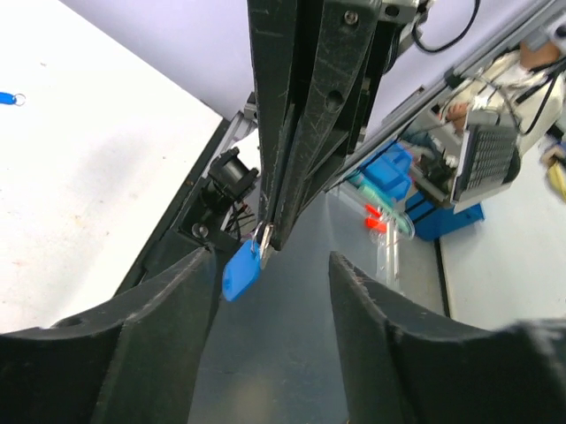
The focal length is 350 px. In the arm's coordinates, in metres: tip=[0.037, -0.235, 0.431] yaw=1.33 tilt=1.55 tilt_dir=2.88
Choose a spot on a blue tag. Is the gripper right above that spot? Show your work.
Blue tag: at (242, 268)
Going straight down, the gripper lands at: (246, 273)
Error right in the picture ≈ 0.000 m
Error up in the picture ≈ 0.003 m
Picture right, in the arm's axes = (cos(yaw), sin(yaw)) = (cos(1.33), sin(1.33)) = (0.238, 0.971)
Picture up, in the arm's axes = (-sin(yaw), cos(yaw)) = (-0.971, 0.238)
Move = error right · picture right + error up · picture up = 0.000 · (0.238, 0.971) + 0.003 · (-0.971, 0.238) = (-0.003, 0.001) m
New position = tip + move = (0.037, -0.235) + (-0.003, 0.001) = (0.034, -0.234) m
Distance to move = √((-0.003)² + 0.001²) = 0.003 m
Lined up (within 0.02 m)? 0.003 < 0.02, so yes
